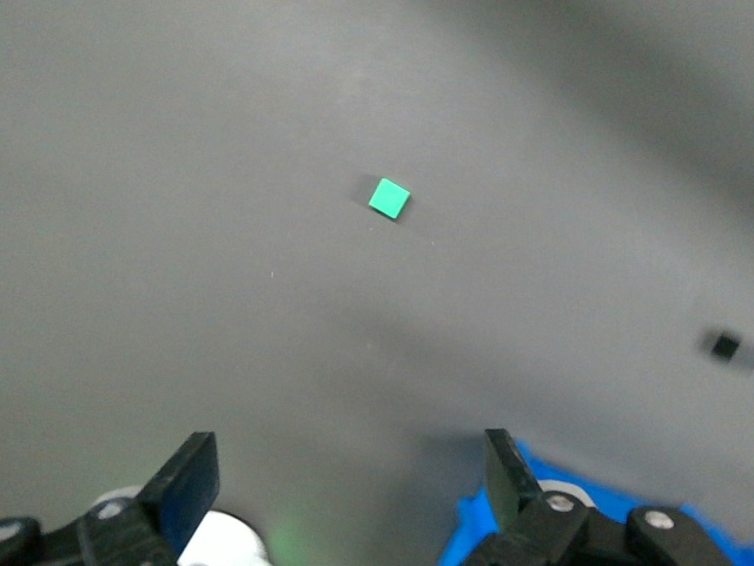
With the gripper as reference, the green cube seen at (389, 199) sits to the right.
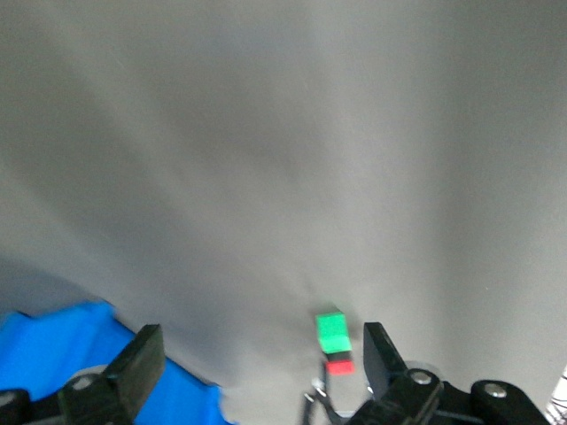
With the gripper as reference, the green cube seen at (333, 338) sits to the right.
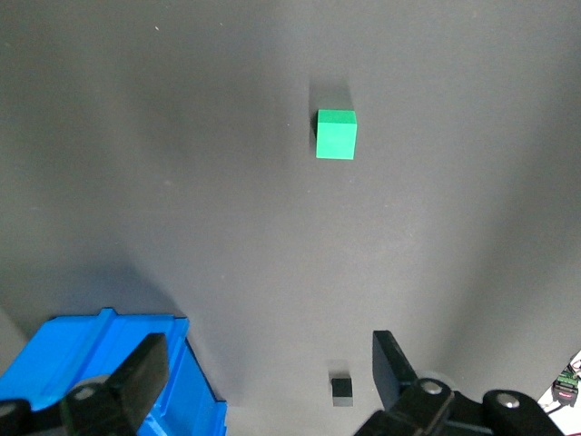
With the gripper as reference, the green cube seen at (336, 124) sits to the right.
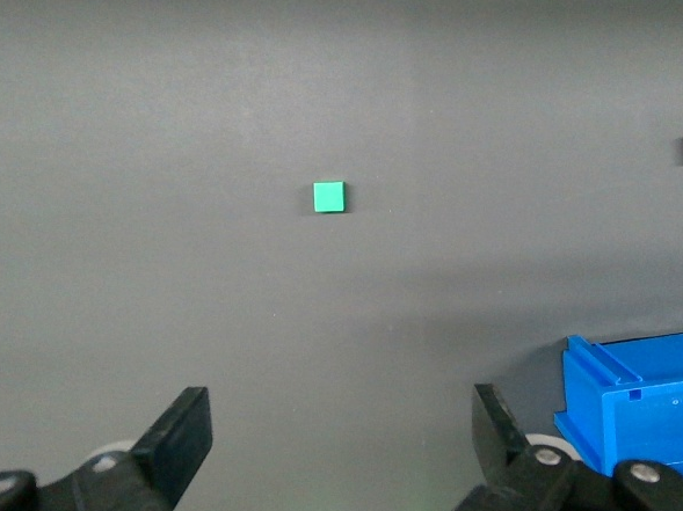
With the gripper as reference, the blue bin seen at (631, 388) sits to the right.
